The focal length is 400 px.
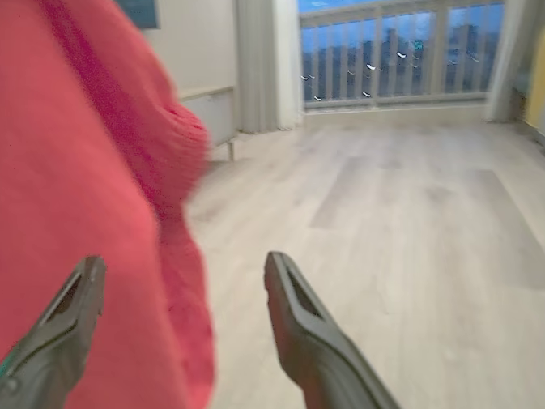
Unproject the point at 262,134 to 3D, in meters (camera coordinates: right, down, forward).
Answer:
(-0.095, -0.645, 3.770)

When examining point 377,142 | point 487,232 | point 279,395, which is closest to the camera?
point 279,395

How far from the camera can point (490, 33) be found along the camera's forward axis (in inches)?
141.36

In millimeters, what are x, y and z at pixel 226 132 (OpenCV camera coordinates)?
(-298, -466, 2606)

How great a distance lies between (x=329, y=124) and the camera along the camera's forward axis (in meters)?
3.878

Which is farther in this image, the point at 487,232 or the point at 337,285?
the point at 487,232

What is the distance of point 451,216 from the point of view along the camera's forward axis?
173.4cm

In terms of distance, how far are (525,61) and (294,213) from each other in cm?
246.2

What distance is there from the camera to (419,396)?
858 mm

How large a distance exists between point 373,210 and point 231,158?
137.1cm

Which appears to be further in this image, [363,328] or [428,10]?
[428,10]

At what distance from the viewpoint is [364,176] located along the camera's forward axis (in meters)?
2.305

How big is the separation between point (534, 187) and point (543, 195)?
0.115 metres

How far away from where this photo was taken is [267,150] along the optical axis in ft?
10.295

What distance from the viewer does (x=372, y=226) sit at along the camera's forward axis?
5.473ft

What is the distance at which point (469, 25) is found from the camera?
360.8 cm

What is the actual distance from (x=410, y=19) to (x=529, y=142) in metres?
1.531

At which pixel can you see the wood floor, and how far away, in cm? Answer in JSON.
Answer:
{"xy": [432, 233], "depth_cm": 159.1}
